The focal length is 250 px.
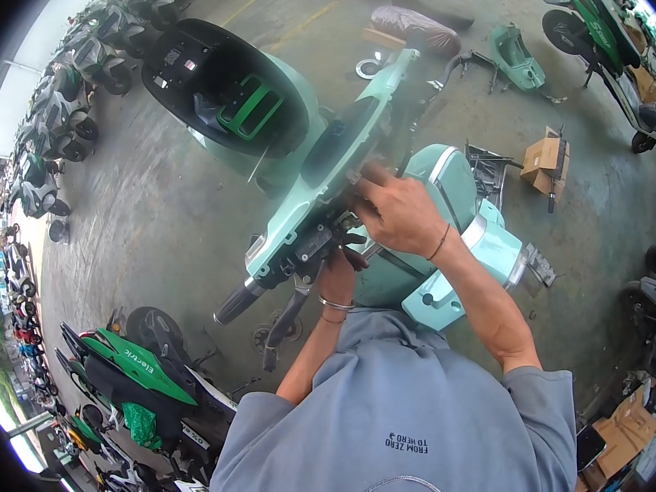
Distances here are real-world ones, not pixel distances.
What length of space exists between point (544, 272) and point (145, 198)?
2931 mm

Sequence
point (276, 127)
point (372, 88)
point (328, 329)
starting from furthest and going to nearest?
point (276, 127)
point (328, 329)
point (372, 88)

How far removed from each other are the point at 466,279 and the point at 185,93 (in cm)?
80.8

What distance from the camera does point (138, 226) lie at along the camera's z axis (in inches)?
64.09

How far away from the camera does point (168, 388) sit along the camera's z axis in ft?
3.211

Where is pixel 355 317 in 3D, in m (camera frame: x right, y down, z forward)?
(0.058, 0.154, 0.529)

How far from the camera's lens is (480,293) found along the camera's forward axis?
28.0 cm

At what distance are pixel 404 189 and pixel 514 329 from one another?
0.839 ft

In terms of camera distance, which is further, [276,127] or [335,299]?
[276,127]

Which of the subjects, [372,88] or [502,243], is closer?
[372,88]

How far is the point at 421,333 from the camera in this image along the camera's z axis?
48.9 centimetres

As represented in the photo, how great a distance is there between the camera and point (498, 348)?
0.296m

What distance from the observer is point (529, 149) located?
3.707 ft

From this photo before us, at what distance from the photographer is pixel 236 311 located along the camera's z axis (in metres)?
0.374

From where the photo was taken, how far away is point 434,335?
1.680 ft

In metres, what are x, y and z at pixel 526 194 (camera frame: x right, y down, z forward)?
(1.224, -0.318, 1.189)

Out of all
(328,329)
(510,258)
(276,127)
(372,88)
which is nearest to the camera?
(372,88)

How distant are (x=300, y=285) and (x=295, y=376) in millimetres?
182

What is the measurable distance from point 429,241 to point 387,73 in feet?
0.835

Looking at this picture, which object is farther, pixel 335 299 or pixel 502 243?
pixel 502 243

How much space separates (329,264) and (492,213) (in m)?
0.492

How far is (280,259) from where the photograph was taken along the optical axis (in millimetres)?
326

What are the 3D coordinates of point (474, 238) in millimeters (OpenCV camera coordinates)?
(309, -15, 471)
